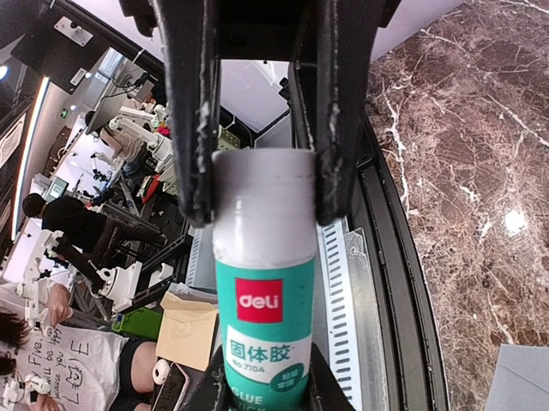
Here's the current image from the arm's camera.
Can you tell how far the glue stick located at (263, 222) is from the camera? In cm, please. No need to be exact.
6

To aim straight at the glue stick located at (263, 222), how far up or down in the gripper's frame should the gripper travel? In cm, please. No need to be exact. Use signs: + is up.
+6

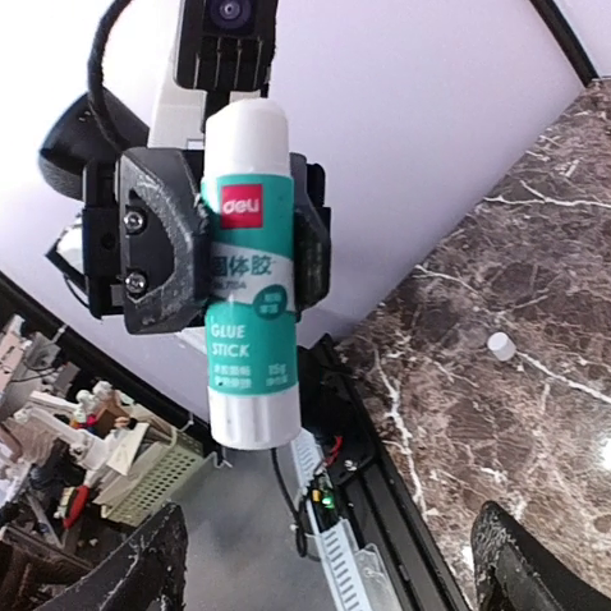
Can you tell how far the small white round cap located at (500, 345) is from the camera? In cm, please. No need to be exact.
44

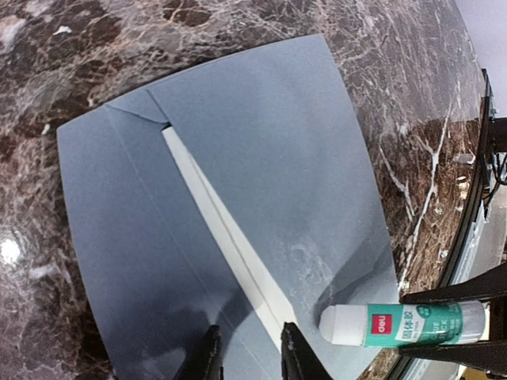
Can you tell how far the envelope located at (224, 207) is from the camera? In cm, please. No need to be exact.
10

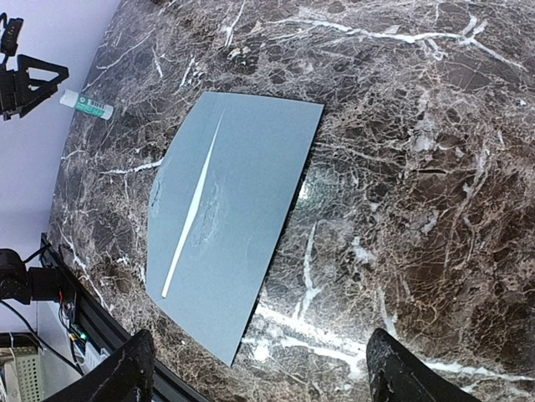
Can you tell how far the teal-labelled glue stick located at (71, 98) is from the camera? In cm, please. No need to be exact.
34

